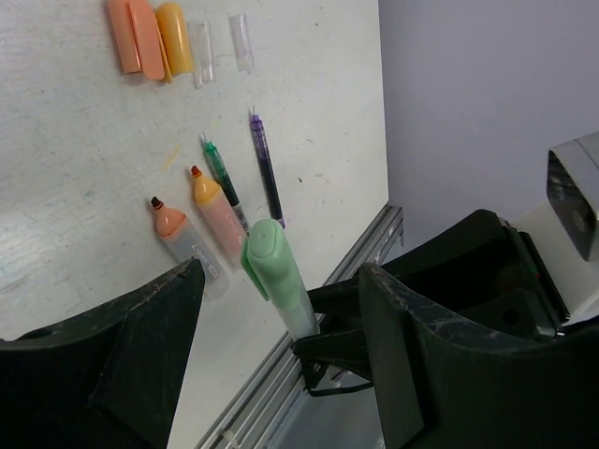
Give me the range from the camera to the spot at pixel 83,185. (Unit: cm) A rough figure will do. Digits only. -> 21
Depth of the spot at pixel 62,188 from the viewer, in cm? A rough figure will do. Digits only. -> 20
How far is the spot at pixel 225,147 from where the picture was taken, in cm? A rough figure will do. Digits only. -> 30
Compute the depth of the spot at pixel 244,153 in camera coordinates. (Unit: cm) A rough figure will do. Digits only. -> 32
Range to the spot at pixel 587,284, in cm? A rough figure will do. Digits only. -> 16
